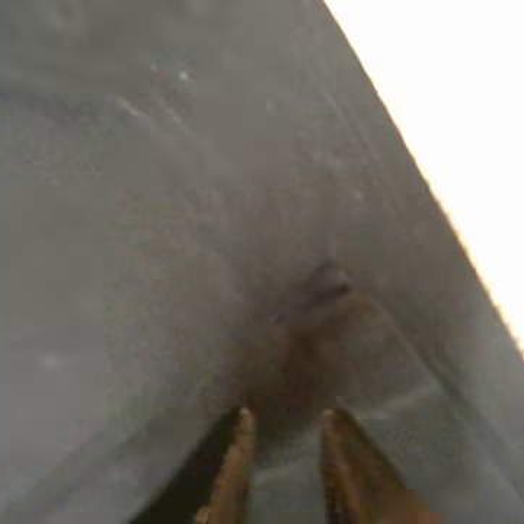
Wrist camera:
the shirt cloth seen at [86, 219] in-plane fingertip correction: Left by 0.061 m, then up by 0.023 m
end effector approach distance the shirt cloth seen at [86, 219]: 0.063 m
